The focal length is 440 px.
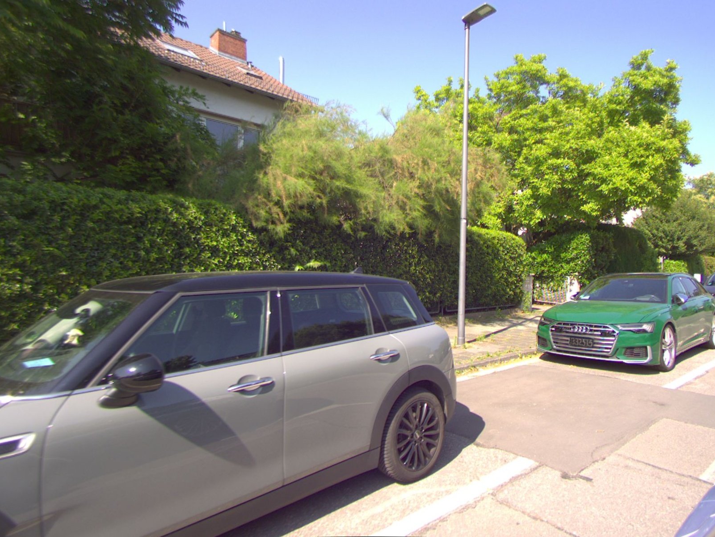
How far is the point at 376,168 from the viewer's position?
29.2 ft

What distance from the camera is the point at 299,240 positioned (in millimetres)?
8003

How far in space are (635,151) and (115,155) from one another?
532 inches

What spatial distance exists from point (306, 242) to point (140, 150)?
4564mm

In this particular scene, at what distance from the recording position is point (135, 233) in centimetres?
633

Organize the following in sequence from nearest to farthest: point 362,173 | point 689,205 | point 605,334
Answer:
point 605,334
point 362,173
point 689,205

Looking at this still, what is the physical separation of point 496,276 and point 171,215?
8.49 m

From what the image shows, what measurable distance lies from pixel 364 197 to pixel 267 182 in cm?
181

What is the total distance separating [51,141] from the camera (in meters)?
9.36

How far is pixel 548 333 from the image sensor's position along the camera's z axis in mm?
7118

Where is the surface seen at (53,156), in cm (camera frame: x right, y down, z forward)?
(-600, -212, 896)

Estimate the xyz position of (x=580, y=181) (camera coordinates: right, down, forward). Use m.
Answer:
(7.73, -2.91, 15.11)

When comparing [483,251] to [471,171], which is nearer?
[471,171]

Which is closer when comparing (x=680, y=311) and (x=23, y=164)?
(x=680, y=311)

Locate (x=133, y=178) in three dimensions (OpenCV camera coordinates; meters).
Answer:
(-4.48, -1.73, 9.04)

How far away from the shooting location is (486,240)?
11.7 metres

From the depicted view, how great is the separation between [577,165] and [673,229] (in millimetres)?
18323

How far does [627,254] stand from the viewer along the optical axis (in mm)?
18113

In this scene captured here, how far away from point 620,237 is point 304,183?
1571 cm

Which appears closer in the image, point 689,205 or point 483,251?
point 483,251

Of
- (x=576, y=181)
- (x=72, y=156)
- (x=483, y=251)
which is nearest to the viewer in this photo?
(x=72, y=156)

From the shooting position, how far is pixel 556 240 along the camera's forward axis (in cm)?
1579

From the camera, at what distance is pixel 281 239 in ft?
25.6
